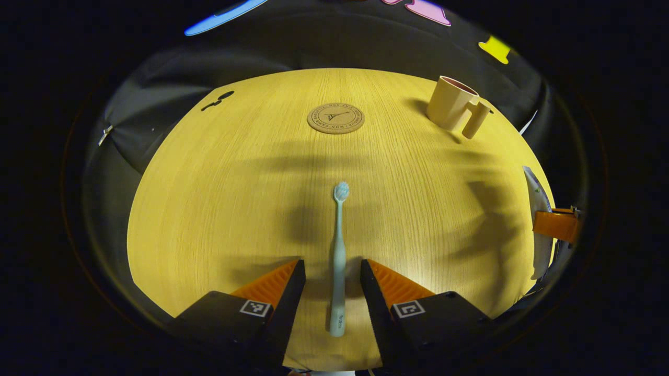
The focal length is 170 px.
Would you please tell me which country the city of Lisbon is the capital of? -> Lisbon is the capital of Portugal.
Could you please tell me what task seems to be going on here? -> The gripper seems to be picking up or placing the toothbrush that lies between its fingers.
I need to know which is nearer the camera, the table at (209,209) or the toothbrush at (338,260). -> the toothbrush
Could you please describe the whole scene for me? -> A wide-angle camera looks down at a light wooden table, with the gripper's two black and orange fingers at the bottom. Several items rest on the table, including a pale toothbrush, a round coaster and a beige mug. Dark material surrounds the table, with a few colourful shapes near the top.
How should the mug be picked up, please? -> Grip it gently by its handle or around its sides, and keep it upright in case there is anything inside.
